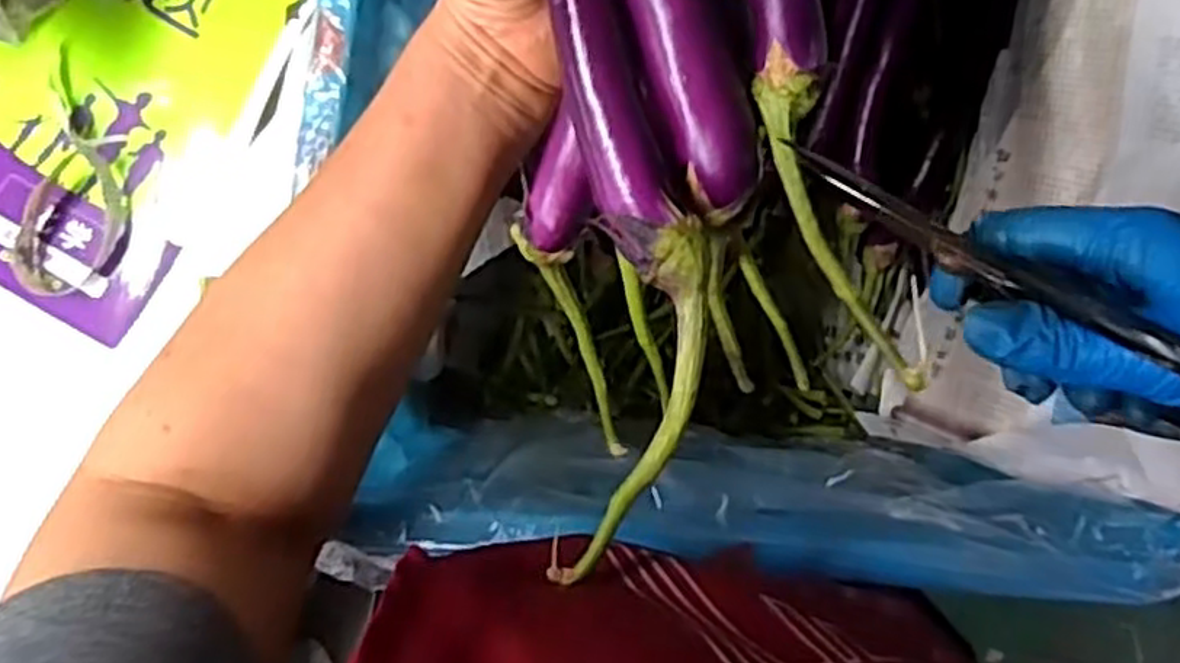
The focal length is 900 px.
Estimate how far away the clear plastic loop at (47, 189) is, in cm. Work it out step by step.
Endpoints: (67, 51), (13, 274)
Real span ≈ 11.5 cm
Span in pixels = √((67 − 13)² + (274 − 51)²) = 229 px
Distance = focal length × real span / span in pixels = 900 × 11.5 / 229 = 45.2 cm
